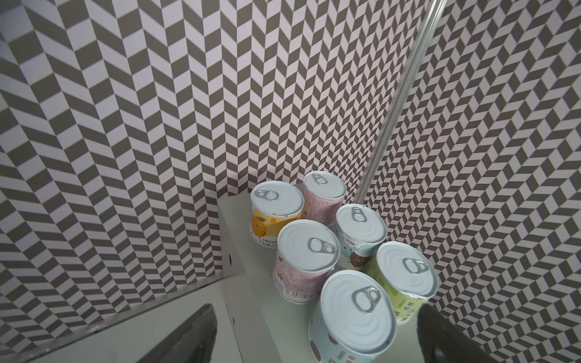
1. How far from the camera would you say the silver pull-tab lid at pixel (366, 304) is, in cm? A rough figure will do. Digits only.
20
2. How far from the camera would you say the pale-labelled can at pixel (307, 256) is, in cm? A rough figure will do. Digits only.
23
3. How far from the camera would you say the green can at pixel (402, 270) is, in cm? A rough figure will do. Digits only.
24
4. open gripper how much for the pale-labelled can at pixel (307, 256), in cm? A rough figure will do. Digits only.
6
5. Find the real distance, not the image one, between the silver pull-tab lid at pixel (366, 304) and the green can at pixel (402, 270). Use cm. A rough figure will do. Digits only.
7
